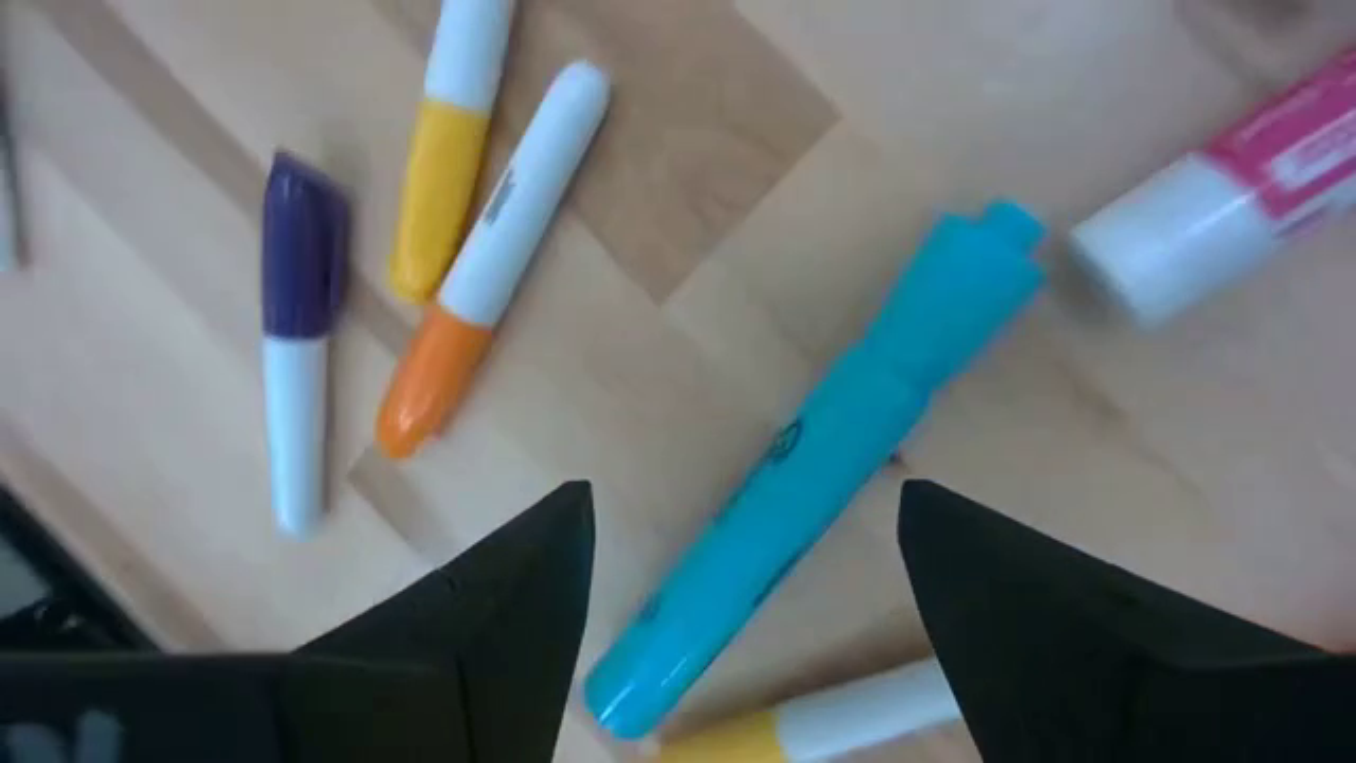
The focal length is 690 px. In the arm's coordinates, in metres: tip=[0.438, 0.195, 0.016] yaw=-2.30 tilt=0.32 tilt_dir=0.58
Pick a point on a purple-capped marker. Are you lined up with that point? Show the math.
Purple-capped marker: pixel (299, 361)
Going straight down, the gripper lands at: (758, 479)
Error right in the picture ≈ -0.102 m
Error up in the picture ≈ 0.012 m
Picture right, in the arm's axes = (cos(yaw), sin(yaw)) = (cos(-2.30), sin(-2.30)) = (-0.666, -0.746)
Picture up, in the arm's axes = (-sin(yaw), cos(yaw)) = (0.746, -0.666)
Move = error right * picture right + error up * picture up = -0.102 * (-0.666, -0.746) + 0.012 * (0.746, -0.666) = (0.077, 0.068) m
Target = tip + move = (0.438, 0.195) + (0.077, 0.068) = (0.515, 0.263) m
Distance to move = sqrt(0.077^2 + 0.068^2) = 0.103 m
Lined up (within 0.02 m)? 0.103 >= 0.02, so no
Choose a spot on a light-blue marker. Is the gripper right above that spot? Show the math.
Light-blue marker: pixel (816, 477)
Going straight down, the gripper lands at: (758, 479)
Error right in the picture ≈ 0.010 m
Error up in the picture ≈ 0.002 m
Picture right, in the arm's axes = (cos(yaw), sin(yaw)) = (cos(-2.30), sin(-2.30)) = (-0.666, -0.746)
Picture up, in the arm's axes = (-sin(yaw), cos(yaw)) = (0.746, -0.666)
Move = error right * picture right + error up * picture up = 0.010 * (-0.666, -0.746) + 0.002 * (0.746, -0.666) = (-0.005, -0.009) m
Target = tip + move = (0.438, 0.195) + (-0.005, -0.009) = (0.433, 0.186) m
Distance to move = sqrt((-0.005)^2 + (-0.009)^2) = 0.010 m
Lined up (within 0.02 m)? 0.010 < 0.02, so yes
